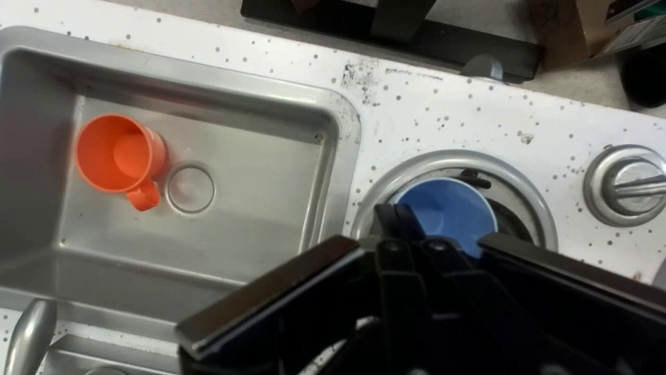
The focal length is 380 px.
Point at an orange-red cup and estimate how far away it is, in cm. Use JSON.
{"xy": [121, 151], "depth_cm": 32.0}
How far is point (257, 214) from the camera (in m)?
0.33
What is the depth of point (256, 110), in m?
0.30
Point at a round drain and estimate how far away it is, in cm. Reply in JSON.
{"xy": [190, 186], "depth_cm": 32.8}
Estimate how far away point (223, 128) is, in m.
0.32
